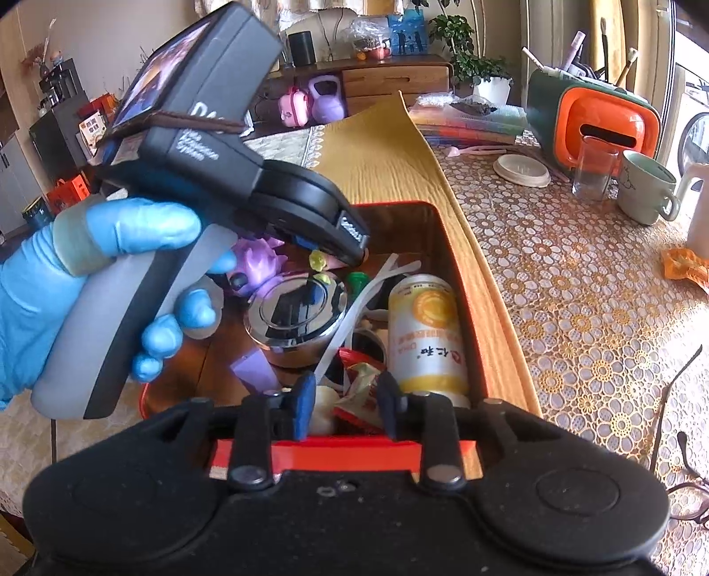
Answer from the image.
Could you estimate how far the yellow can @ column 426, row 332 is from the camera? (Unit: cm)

Roughly 17.2 centimeters

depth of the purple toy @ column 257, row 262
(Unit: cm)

Roughly 24.0 centimeters

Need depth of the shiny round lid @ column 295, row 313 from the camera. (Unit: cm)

Roughly 21.6 centimeters

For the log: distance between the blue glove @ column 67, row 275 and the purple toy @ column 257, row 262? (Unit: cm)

Roughly 15.6 centimeters

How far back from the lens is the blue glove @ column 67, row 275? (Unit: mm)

Roughly 90 millimeters

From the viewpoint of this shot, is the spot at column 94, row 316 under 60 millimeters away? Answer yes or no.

No

